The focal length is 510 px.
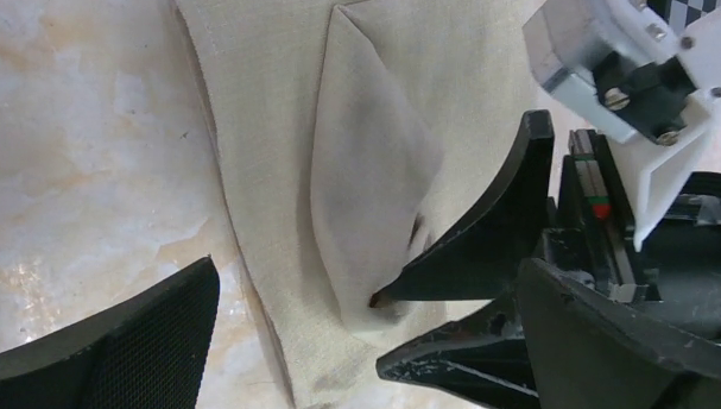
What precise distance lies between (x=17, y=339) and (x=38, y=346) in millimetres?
147

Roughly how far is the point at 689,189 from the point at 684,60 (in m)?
0.072

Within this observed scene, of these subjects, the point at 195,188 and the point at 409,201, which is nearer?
the point at 195,188

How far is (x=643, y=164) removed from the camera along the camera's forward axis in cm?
16.4

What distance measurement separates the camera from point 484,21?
341mm

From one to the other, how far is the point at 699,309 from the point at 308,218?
18.3 cm

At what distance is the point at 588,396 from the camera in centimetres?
10.0

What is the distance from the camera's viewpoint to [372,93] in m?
0.283

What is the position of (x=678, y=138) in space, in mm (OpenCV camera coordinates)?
(96, -20, 152)

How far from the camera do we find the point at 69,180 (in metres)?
0.207

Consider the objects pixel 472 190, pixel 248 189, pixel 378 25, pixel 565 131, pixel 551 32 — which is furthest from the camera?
pixel 565 131

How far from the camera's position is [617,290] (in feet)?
0.537

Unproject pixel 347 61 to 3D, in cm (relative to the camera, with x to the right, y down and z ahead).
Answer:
(-0.7, -7.7, 27.7)

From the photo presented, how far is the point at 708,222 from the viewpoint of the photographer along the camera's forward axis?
184 millimetres

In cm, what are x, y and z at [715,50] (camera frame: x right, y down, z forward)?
(9.7, -4.2, 13.8)

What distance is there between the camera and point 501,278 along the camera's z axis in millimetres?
250

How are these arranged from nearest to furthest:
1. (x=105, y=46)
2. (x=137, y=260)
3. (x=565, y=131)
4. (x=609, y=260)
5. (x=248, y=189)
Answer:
(x=609, y=260), (x=105, y=46), (x=137, y=260), (x=248, y=189), (x=565, y=131)

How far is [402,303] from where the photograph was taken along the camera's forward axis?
0.296m

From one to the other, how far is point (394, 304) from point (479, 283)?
0.057m

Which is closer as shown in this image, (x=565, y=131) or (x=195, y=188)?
(x=195, y=188)

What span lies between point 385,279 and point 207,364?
104mm

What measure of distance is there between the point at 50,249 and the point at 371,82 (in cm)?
17.3

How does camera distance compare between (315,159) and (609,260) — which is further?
(315,159)
